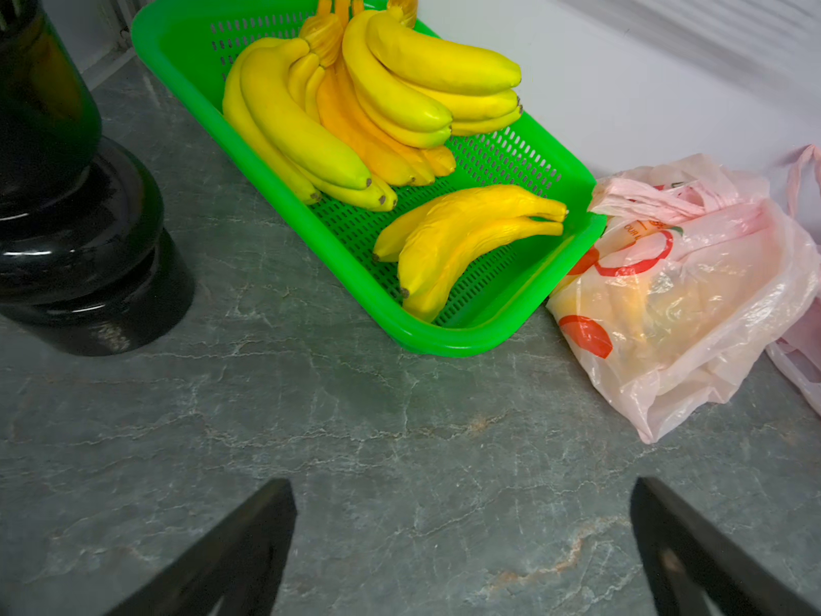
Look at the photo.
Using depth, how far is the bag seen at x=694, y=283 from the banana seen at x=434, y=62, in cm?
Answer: That's roughly 28.3 cm.
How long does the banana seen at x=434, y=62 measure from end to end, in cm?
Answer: About 13.9 cm, I think.
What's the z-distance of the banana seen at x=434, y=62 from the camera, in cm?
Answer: Estimated at 29.8 cm.
